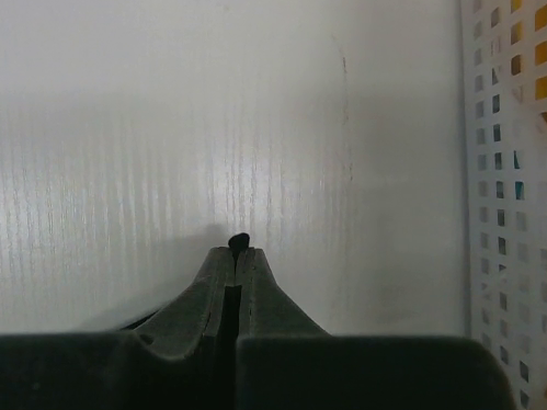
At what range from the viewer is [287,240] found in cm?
17.9

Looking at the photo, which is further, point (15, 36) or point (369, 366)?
point (15, 36)

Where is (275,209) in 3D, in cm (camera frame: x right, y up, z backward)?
(0.1, -0.2, -17.7)

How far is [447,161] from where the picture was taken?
0.649 feet

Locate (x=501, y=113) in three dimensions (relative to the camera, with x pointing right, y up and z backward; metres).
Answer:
(0.087, 0.035, -0.166)

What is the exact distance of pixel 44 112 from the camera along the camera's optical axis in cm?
15.2

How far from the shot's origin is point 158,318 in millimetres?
84

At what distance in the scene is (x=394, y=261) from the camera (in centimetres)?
19.3

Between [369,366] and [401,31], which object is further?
[401,31]

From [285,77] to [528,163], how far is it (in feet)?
0.31

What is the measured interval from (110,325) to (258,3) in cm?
13.9

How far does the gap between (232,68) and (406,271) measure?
11.5 cm

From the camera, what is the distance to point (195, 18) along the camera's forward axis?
16.5cm

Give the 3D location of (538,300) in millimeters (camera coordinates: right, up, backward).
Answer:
(91, -33, -150)

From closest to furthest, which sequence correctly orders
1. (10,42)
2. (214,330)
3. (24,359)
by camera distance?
(24,359) → (214,330) → (10,42)

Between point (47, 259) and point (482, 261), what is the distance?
17.5cm

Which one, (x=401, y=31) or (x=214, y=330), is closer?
(x=214, y=330)

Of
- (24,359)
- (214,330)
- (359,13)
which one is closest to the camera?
(24,359)

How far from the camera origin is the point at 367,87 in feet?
0.61

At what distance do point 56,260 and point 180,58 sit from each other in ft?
0.29

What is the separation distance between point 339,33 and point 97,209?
0.12 meters

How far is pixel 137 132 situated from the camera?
0.16m

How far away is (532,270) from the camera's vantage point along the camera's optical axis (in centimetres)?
15.2
